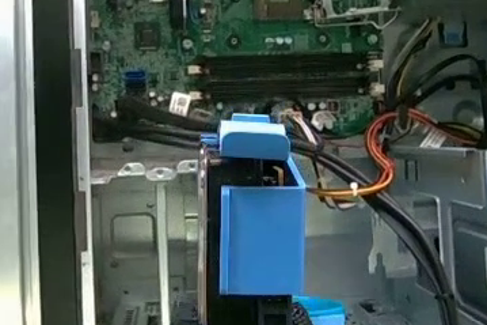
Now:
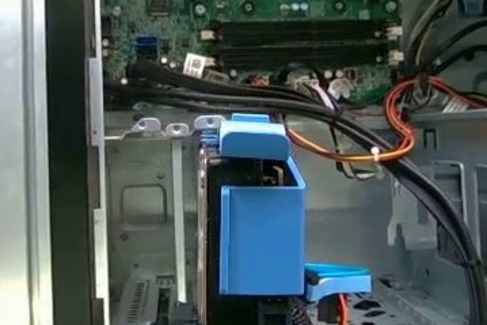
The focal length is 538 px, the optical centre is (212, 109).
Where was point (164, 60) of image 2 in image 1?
[152, 94]
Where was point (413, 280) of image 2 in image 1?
[395, 305]
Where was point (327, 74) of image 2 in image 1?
[311, 106]
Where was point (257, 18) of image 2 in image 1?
[242, 51]
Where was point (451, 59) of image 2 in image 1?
[431, 88]
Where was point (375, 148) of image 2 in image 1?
[354, 184]
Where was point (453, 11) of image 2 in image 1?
[434, 42]
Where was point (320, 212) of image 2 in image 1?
[305, 239]
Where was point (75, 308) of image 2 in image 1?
out of view
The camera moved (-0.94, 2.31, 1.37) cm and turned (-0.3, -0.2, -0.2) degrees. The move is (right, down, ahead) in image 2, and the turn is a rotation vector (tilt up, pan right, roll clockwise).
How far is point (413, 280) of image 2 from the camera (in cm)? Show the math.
In image 1: (395, 305)
Lens distortion: small
Corrected for the turn = (395, 305) rotated by (0.3, 0.2, 0.2) degrees = (396, 303)
Disparity in y = 303 - 280 = 23 px
Pixels from centre = 303 - 109 = 194 px
Depth = (focal length * move down - pixels from centre * move ahead) / disparity = (538 * 2.31 - 194 * 1.37) / 23 = (1242.78 - 265.78) / 23 = 977 / 23 = 42.5 cm
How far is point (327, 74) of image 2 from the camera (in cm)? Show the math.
In image 1: (311, 106)
Lens distortion: small
Corrected for the turn = (311, 106) rotated by (0.3, 0.2, 0.2) degrees = (313, 104)
Disparity in y = 104 - 74 = 30 px
Pixels from centre = 104 - 109 = -5 px
Depth = (focal length * move down - pixels from centre * move ahead) / disparity = (538 * 2.31 - (-5) * 1.37) / 30 = (1242.78 - (-6.85)) / 30 = 1249.63 / 30 = 41.7 cm
